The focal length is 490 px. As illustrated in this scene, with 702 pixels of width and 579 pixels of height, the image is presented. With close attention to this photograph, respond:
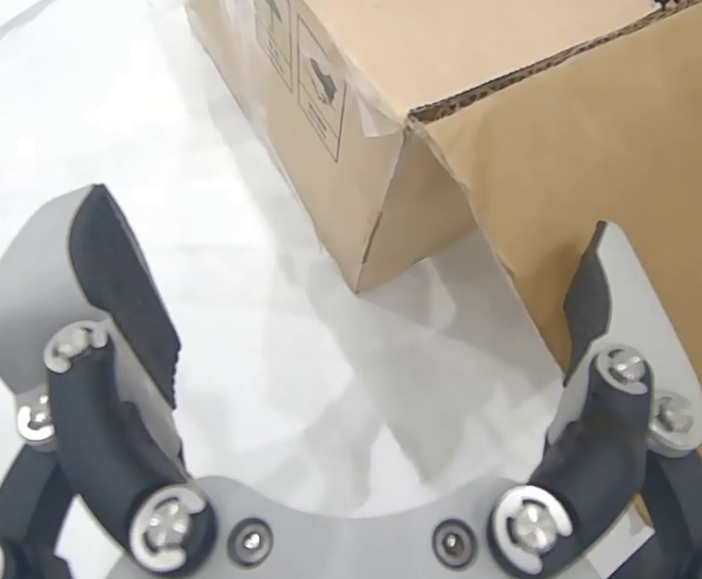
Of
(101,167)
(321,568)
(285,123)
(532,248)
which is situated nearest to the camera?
(321,568)

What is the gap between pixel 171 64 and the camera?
31.0 centimetres

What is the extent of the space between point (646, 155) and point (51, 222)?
156mm

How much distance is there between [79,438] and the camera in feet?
0.23

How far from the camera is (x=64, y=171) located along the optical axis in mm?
282

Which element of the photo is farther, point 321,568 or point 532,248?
point 532,248

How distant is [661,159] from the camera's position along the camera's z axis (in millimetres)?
139

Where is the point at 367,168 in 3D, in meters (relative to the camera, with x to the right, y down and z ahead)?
(0.006, -0.042, 0.164)

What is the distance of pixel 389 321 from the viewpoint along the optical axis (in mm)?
275

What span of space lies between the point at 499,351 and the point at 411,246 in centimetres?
8.2

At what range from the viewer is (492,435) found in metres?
0.26

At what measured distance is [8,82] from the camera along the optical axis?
295 mm

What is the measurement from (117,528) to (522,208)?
109mm

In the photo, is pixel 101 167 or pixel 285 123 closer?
pixel 285 123

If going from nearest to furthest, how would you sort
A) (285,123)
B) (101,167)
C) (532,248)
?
(532,248) → (285,123) → (101,167)

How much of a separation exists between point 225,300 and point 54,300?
0.19m

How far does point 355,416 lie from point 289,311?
6.4 cm

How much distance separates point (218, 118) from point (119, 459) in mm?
271

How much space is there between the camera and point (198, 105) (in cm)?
30.3

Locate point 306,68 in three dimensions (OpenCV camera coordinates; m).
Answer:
(-0.016, -0.079, 0.163)

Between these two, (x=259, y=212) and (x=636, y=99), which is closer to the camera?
(x=636, y=99)

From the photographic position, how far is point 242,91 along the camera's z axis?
0.27 meters

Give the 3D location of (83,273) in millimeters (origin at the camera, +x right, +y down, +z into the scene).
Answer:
(-48, -3, 87)
